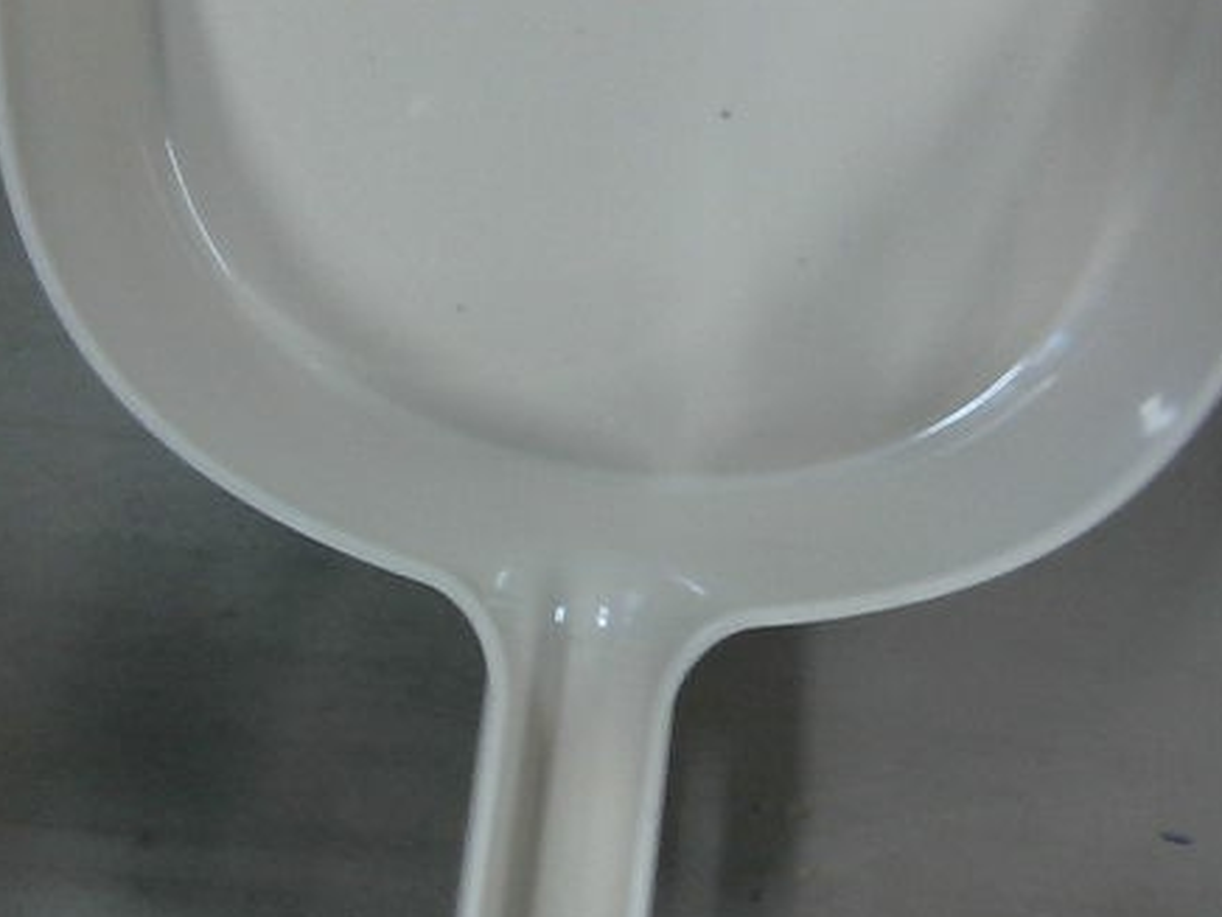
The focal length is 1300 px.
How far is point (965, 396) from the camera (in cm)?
26.7
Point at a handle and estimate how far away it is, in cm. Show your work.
Position in the image: (587, 666)
Edges: (465, 887), (649, 906)
Apparent size = √((649 − 465)² + (906 − 887)²) = 185 px
Real size ≈ 2.9 cm
Distance from the camera = focal length × real size ÷ apparent size = 1300 × 2.9 ÷ 185 = 20.4 cm
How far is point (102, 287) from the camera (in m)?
0.221
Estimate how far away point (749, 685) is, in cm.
27.8
